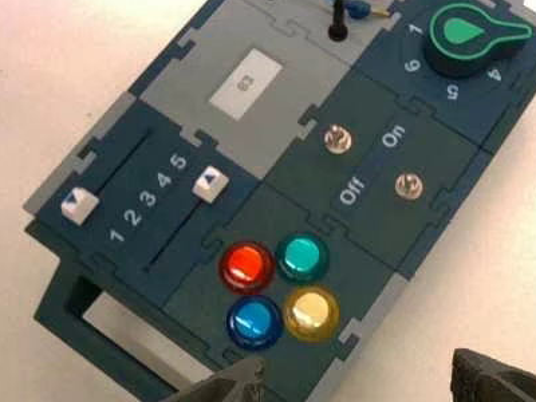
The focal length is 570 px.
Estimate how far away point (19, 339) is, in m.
0.408
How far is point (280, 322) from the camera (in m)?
0.323
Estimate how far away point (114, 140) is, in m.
0.352
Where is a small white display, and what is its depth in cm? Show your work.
Pixel: (256, 71)
Edges: (223, 110), (268, 57)
Apparent size = √((268 − 223)² + (110 − 57)²) = 70 px
Actual size ≈ 4.7 cm
Distance from the camera = focal length × actual size ÷ apparent size = 570 × 4.7 ÷ 70 = 38.3 cm
